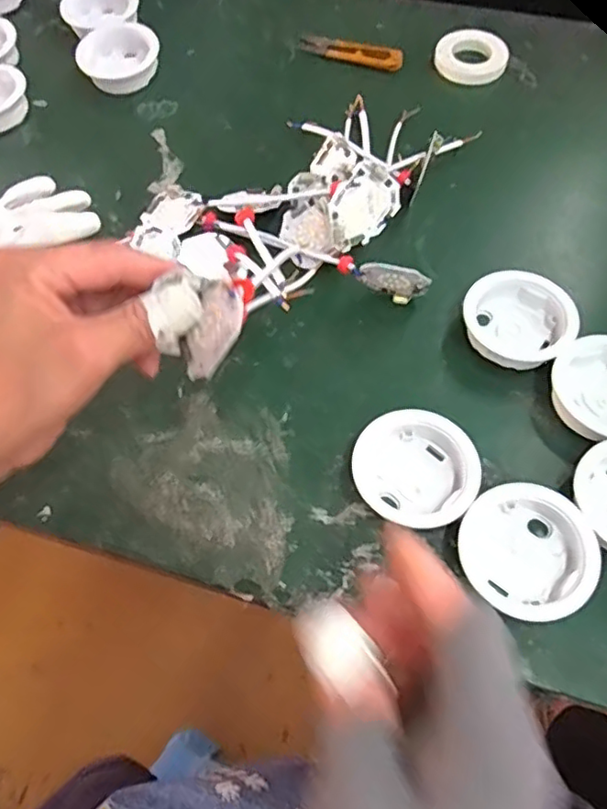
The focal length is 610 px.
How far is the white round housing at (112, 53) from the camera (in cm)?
56.4
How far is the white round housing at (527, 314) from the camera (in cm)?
41.3
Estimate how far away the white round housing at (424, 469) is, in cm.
36.8
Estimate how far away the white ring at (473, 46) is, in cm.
55.7
